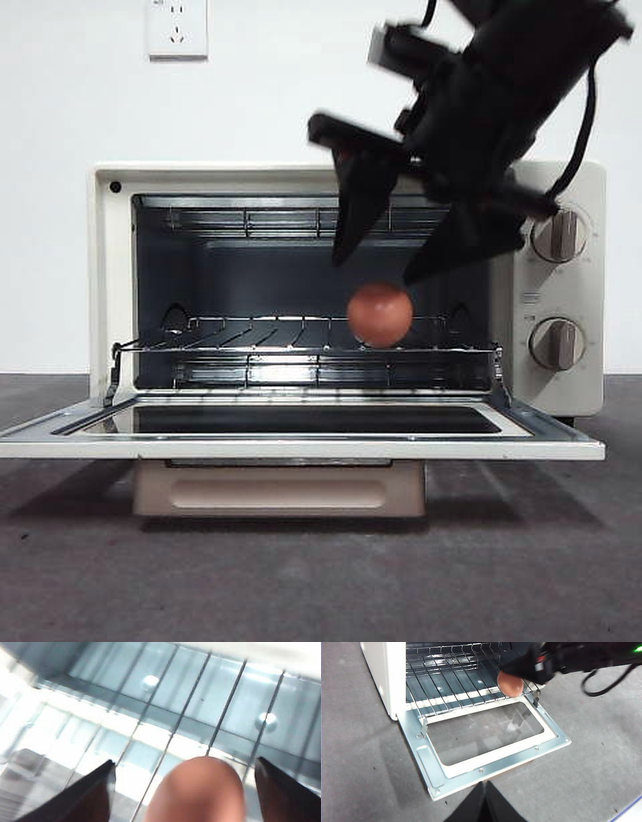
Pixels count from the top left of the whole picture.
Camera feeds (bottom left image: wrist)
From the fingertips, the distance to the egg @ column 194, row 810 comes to 2 cm.
